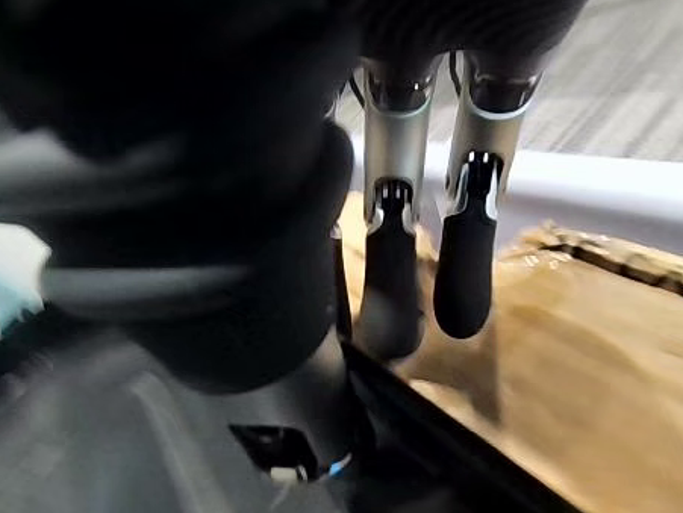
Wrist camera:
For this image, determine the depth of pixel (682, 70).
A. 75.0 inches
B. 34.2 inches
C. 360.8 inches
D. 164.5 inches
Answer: B
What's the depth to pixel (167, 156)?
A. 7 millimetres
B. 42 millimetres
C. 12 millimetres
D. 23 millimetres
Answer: B
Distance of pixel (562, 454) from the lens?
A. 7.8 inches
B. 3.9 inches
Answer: B
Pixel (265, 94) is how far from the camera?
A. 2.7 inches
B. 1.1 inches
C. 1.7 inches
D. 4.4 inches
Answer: C
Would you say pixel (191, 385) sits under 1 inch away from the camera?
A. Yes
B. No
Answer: B
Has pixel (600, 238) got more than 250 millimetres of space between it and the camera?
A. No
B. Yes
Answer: A
